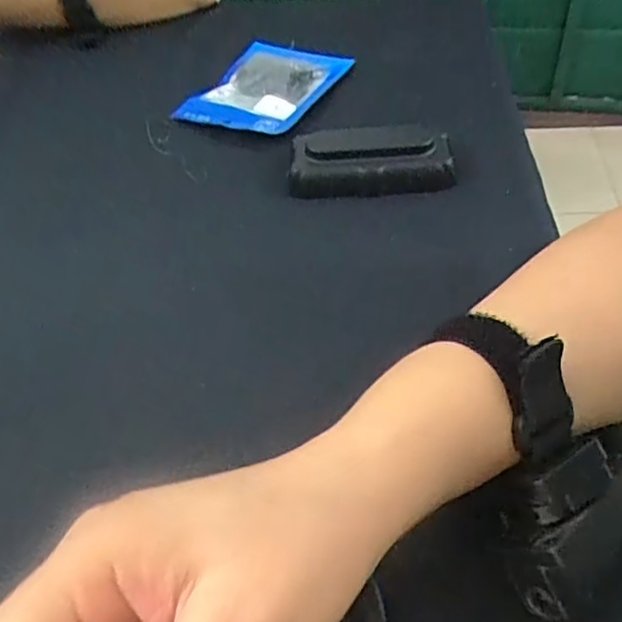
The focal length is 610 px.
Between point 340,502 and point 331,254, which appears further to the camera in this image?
point 331,254

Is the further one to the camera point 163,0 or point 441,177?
point 163,0

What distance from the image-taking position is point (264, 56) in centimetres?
54.1

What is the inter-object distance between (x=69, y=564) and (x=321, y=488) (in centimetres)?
6.8

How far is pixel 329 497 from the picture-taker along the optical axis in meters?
0.171

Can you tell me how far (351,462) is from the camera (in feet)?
0.588

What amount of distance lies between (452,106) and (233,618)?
72.1 cm

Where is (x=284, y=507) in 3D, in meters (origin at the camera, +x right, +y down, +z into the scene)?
(-0.007, 0.053, 0.166)

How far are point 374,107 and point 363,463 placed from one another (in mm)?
706

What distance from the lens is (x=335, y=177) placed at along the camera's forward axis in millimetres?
404

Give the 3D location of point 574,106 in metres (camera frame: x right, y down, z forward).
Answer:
(0.831, -0.644, 1.938)

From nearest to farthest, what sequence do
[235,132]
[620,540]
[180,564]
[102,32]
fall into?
[180,564] → [620,540] → [235,132] → [102,32]

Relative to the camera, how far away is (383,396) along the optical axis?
21.7 centimetres

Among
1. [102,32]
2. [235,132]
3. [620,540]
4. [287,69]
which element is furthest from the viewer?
[102,32]

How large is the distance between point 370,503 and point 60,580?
0.084 meters

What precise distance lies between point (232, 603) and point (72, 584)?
4.0 cm

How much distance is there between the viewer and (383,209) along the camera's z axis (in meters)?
0.413

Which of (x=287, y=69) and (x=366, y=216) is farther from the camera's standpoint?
(x=287, y=69)

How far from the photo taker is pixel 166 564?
15.8 centimetres

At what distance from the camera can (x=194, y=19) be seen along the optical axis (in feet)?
2.153

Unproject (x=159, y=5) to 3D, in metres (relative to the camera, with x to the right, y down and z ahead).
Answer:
(-0.164, -0.331, 0.667)

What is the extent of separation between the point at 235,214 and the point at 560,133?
172.4 cm

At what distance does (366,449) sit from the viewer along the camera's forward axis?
183mm
